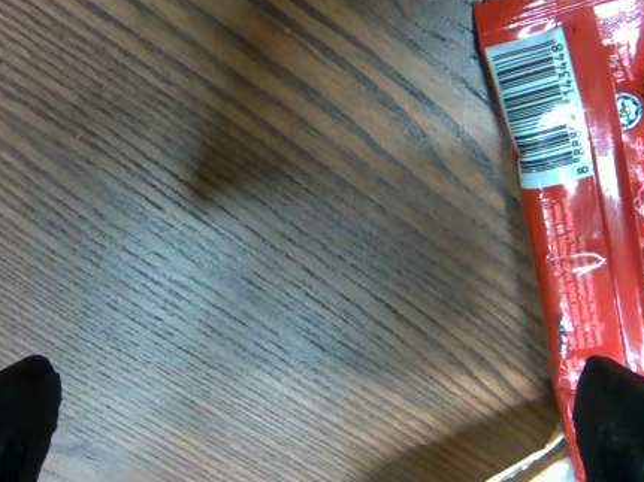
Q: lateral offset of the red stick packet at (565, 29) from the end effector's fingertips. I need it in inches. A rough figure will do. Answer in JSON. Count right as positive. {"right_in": 2}
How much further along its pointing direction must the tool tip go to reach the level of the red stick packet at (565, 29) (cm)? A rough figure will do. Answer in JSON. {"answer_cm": 4}
